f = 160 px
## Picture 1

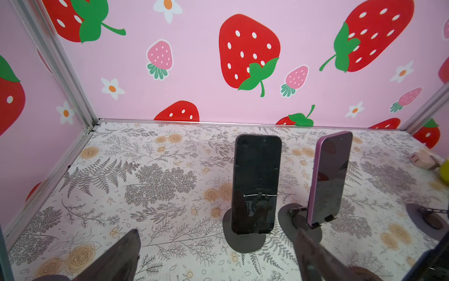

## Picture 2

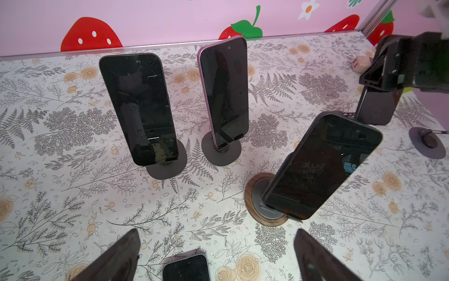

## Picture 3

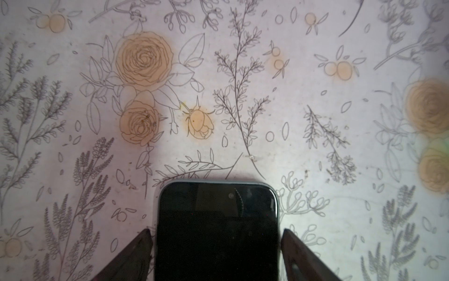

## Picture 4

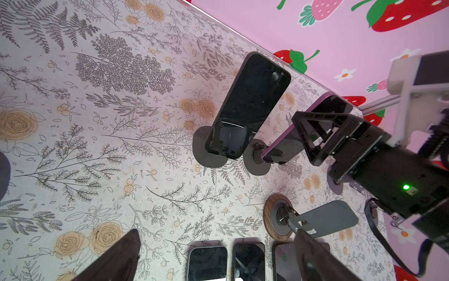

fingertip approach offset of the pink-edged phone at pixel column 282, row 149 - 20.8 centimetres.
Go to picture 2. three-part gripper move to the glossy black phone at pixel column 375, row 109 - 32.3 centimetres to the right, then 0.9 centimetres up, then 25.1 centimetres forward.
